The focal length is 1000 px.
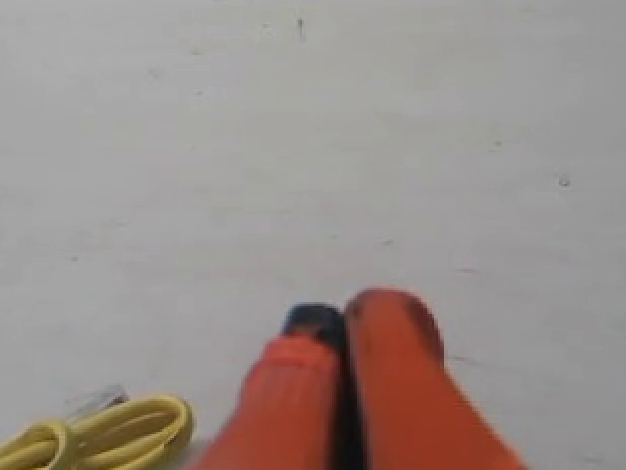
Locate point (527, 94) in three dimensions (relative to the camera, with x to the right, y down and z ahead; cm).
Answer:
(9.9, -6.5, 45.4)

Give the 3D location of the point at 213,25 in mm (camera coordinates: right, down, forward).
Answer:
(-53, -112, 527)

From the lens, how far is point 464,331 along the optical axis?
0.352 m

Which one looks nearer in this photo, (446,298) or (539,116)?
(446,298)

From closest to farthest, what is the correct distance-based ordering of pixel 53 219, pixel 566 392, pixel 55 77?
pixel 566 392 < pixel 53 219 < pixel 55 77

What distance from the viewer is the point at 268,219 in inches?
15.91

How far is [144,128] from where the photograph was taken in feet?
1.509

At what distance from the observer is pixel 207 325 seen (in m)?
0.364

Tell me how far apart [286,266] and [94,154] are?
118mm

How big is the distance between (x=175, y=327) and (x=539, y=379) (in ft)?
0.419

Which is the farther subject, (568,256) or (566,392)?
(568,256)

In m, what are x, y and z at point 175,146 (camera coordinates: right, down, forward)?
(-0.062, -0.039, 0.447)

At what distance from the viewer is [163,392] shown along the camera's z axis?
1.127 ft

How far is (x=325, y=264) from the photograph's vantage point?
0.381m

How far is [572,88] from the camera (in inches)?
17.86

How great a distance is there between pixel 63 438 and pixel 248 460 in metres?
0.209

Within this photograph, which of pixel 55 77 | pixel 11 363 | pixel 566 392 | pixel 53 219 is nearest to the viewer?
pixel 566 392

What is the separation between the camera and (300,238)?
0.394m

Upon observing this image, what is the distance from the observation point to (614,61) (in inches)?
18.41

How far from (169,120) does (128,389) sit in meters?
0.156

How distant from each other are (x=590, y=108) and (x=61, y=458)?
0.903 feet

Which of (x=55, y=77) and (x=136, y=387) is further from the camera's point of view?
(x=55, y=77)

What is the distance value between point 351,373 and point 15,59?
1.504ft
